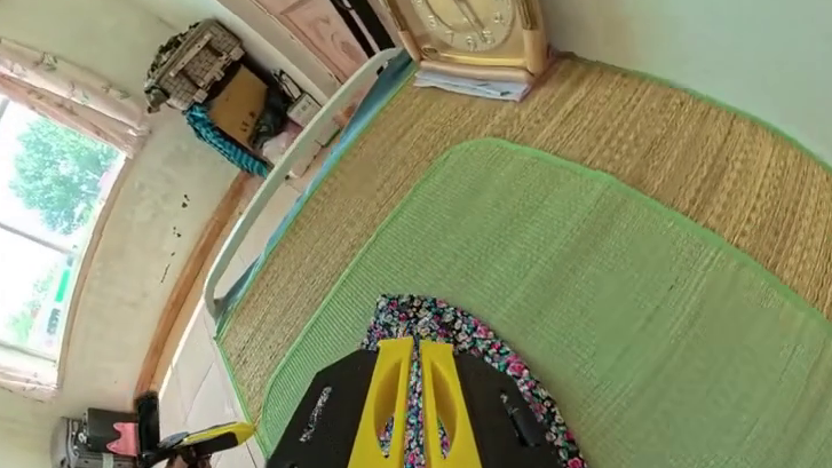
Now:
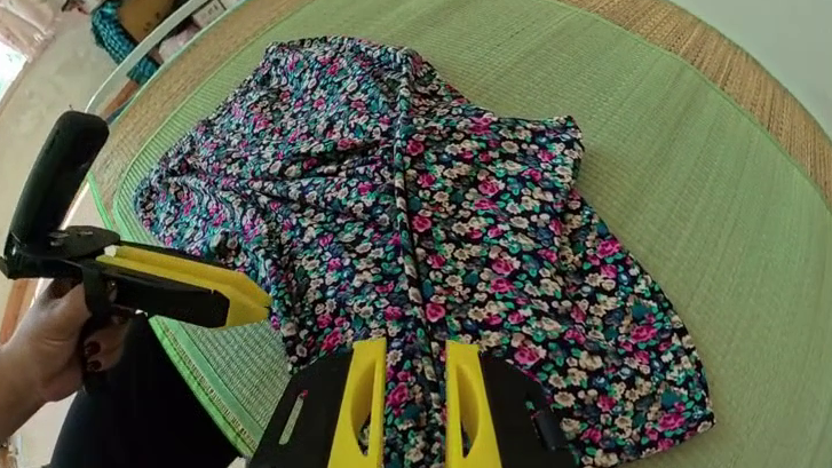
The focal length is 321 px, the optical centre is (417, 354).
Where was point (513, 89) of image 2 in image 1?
[647, 429]
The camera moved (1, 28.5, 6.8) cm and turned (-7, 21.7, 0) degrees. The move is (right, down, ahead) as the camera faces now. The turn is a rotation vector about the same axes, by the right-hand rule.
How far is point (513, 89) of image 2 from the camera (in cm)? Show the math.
Match in image 1: (647, 429)
Lens distortion: too large to triangulate
Depth by eye ≈ 23.8 cm
